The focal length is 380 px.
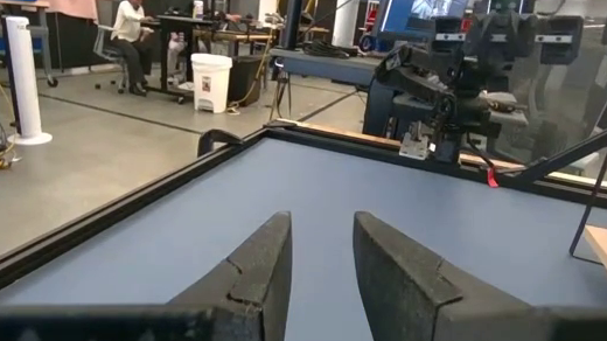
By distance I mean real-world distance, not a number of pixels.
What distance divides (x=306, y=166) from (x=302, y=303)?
35.6cm

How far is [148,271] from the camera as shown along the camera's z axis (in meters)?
0.37

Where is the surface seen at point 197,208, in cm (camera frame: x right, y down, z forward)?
(-14.0, 5.0, 49.6)

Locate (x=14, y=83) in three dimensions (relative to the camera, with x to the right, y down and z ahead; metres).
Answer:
(-2.154, -0.647, 2.694)

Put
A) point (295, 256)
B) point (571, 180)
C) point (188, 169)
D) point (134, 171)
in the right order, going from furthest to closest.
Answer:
1. point (134, 171)
2. point (571, 180)
3. point (188, 169)
4. point (295, 256)

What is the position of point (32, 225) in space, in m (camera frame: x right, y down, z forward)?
(-1.336, 0.274, 1.801)

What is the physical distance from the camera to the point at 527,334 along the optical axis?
41 millimetres

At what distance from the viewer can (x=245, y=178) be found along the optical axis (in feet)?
1.98

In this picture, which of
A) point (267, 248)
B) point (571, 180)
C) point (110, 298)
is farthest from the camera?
point (571, 180)

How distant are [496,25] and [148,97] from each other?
4.42 metres

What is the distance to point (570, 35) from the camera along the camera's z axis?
50.5 cm

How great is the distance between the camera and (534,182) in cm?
69.5

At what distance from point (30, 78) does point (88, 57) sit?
1.76 metres

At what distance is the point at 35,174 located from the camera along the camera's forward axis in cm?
231.0

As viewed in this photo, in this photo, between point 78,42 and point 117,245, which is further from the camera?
point 78,42

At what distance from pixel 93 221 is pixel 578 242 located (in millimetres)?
621

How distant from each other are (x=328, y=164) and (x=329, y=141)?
0.10 metres

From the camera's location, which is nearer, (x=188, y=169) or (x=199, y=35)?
(x=188, y=169)

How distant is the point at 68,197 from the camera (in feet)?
6.83

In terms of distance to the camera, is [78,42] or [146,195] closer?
[146,195]

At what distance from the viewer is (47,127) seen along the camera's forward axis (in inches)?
121.18

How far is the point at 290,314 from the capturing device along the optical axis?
33.8 cm

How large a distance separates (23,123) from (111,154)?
787 millimetres
